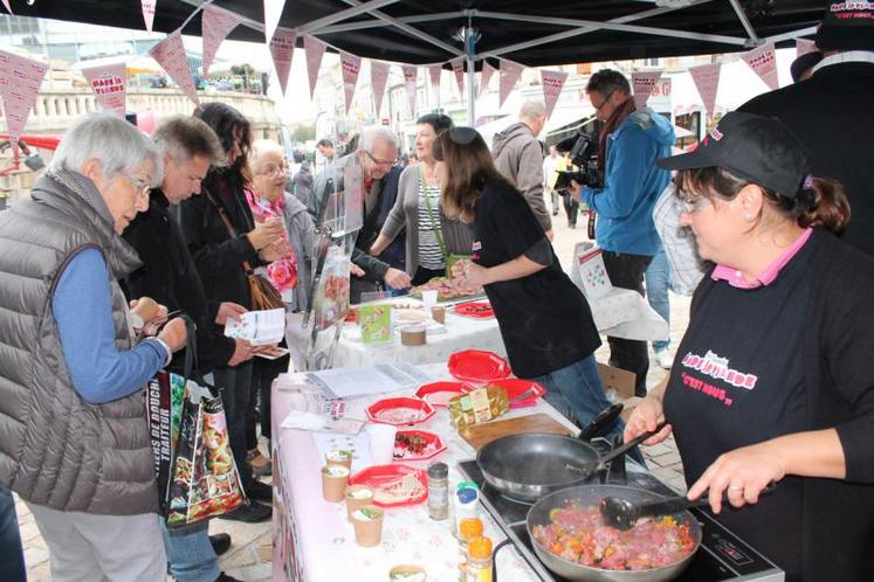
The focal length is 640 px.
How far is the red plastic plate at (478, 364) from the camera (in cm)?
247.7
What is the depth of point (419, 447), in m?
1.79
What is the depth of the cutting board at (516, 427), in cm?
189.6
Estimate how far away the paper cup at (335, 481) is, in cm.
154.4
